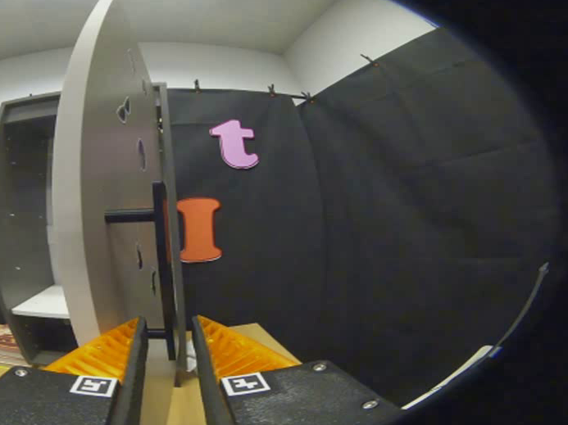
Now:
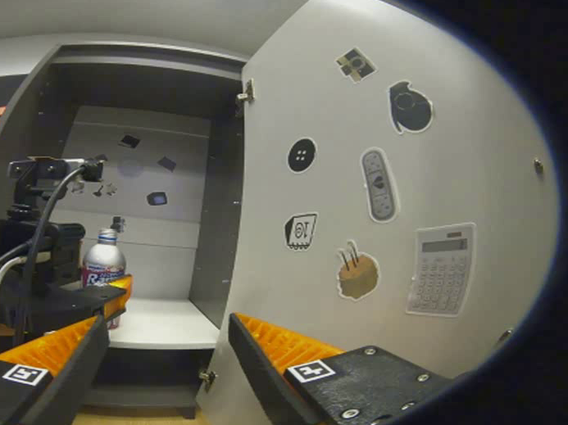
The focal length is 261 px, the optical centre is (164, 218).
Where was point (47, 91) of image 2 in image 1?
[16, 145]
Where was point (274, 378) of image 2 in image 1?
on the gripper
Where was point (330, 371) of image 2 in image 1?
on the gripper
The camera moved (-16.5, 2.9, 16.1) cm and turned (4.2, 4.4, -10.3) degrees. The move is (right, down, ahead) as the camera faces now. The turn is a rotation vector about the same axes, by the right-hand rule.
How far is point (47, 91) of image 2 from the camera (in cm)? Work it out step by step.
Match in image 1: (16, 145)
Lens distortion: too large to triangulate
Depth ≈ 40.7 cm
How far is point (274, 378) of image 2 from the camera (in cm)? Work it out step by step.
Match in image 1: it moves with the camera, so can't triangulate
Depth ≈ 7.4 cm
